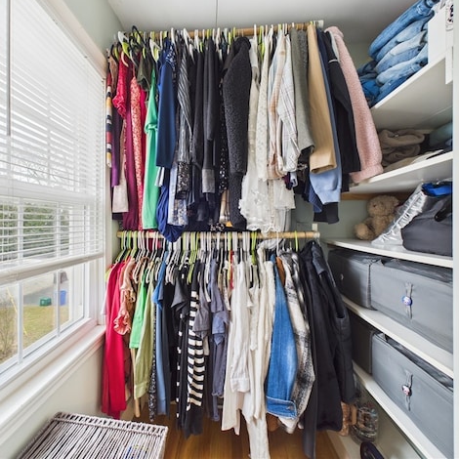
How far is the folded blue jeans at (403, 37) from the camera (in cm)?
94.4
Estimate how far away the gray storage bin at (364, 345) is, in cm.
115.1
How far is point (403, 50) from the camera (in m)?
0.952
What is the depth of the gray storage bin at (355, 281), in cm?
119.0
